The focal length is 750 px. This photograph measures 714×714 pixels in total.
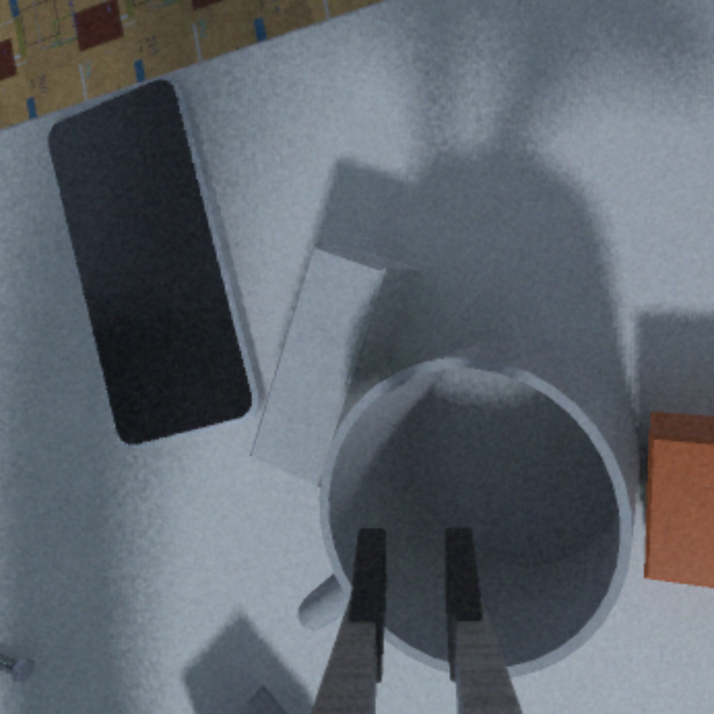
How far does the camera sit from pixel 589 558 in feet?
0.850

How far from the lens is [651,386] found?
0.866 ft

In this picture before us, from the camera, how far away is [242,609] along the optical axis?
33.8cm

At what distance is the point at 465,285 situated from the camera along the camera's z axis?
0.940 ft

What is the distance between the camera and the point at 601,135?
262 millimetres

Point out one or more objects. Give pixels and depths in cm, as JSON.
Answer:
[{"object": "mug", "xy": [490, 485], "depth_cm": 28.6}, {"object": "phone", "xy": [153, 265], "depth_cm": 33.0}, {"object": "block", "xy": [331, 353], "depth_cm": 26.3}]

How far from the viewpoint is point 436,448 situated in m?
0.293

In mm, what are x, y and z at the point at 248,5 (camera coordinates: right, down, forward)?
(-148, -488, 1021)

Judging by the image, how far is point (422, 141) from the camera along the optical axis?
0.288 meters

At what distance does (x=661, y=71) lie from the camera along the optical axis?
9.91 inches
